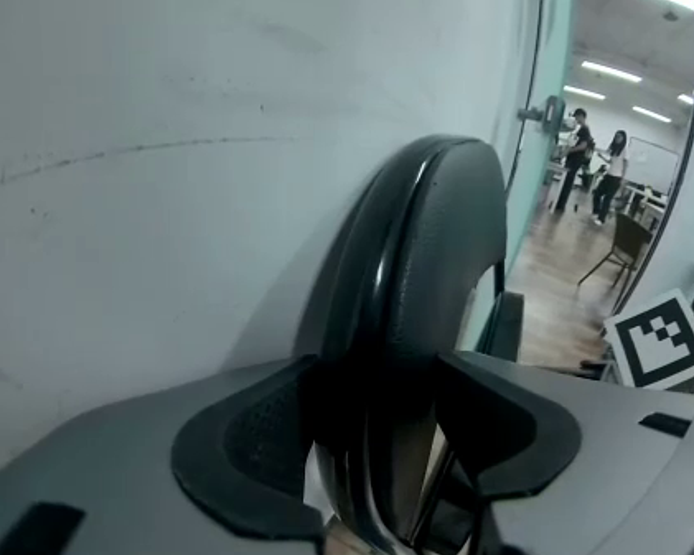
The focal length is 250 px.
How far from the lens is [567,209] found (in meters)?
3.319

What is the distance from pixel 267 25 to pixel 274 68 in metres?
0.011

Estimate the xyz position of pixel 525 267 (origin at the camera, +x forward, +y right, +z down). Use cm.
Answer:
(177.5, 146.7, -3.8)

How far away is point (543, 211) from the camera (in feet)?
10.128

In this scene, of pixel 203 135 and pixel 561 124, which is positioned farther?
pixel 561 124

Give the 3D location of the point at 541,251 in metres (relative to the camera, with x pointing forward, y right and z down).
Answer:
(2.024, 1.903, -0.199)

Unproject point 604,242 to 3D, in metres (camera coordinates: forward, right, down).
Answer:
(2.267, 3.335, -0.308)

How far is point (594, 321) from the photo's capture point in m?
1.228

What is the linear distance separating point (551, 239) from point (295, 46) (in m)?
3.203

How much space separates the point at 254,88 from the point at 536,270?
2.314 meters

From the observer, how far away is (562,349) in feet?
3.584

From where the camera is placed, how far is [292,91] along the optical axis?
0.185 feet

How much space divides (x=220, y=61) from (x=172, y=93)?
13 mm

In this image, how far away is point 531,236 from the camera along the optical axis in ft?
7.553

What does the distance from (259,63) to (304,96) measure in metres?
0.017

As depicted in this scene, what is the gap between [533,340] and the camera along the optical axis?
46.13 inches

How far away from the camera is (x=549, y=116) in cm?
30.7

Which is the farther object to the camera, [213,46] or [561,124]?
[561,124]

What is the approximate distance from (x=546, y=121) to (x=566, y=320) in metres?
1.521

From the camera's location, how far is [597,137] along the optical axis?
2.850 metres

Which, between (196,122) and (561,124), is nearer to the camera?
(196,122)
